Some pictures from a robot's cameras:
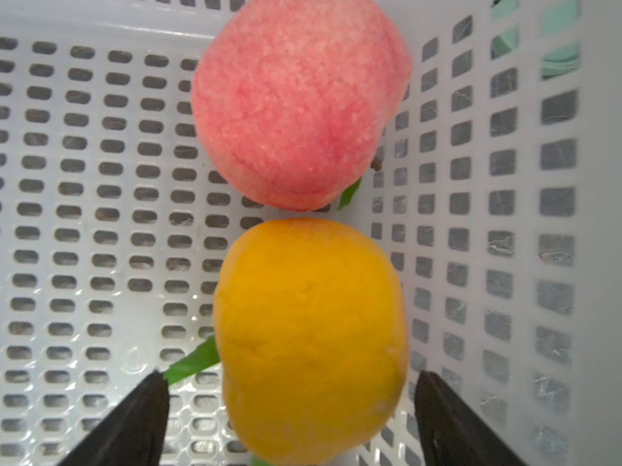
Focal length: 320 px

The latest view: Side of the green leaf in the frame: left.
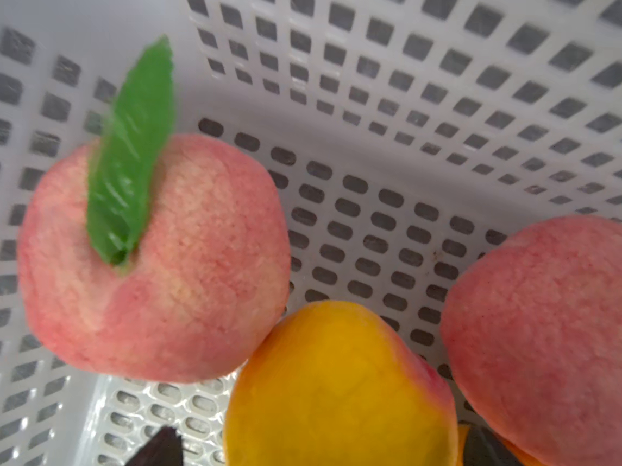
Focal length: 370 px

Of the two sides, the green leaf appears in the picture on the left.
